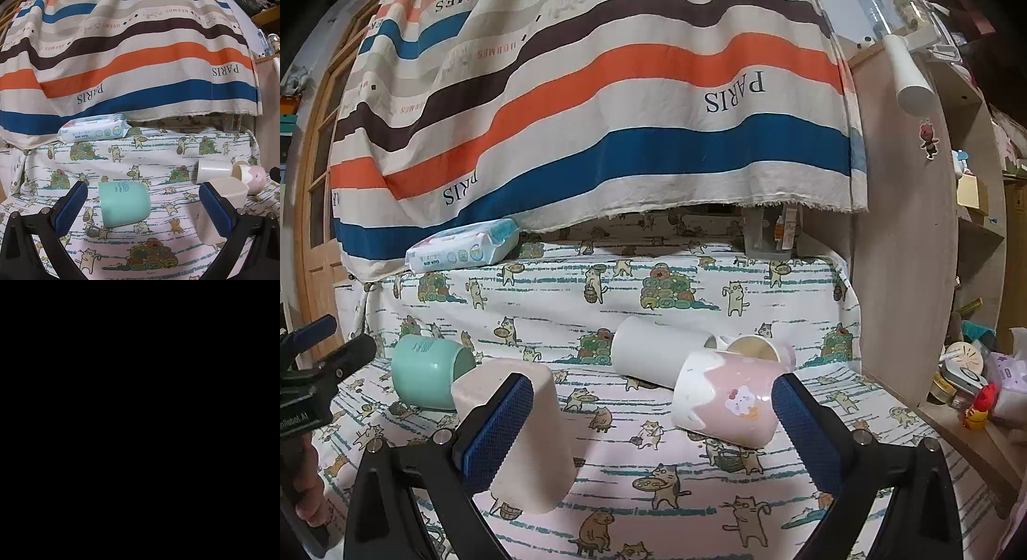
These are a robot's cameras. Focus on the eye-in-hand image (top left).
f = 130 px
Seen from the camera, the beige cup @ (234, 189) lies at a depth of 5.7in.
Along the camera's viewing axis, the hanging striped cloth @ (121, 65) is 15.1in out.
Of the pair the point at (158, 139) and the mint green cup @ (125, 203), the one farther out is the point at (158, 139).
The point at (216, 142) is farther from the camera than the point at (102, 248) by 10.1in.
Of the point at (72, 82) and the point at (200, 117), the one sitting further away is the point at (200, 117).
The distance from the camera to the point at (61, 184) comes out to 13.8in.
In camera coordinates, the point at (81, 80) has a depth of 15.2in.
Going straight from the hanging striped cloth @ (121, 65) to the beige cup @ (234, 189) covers 17.4in.
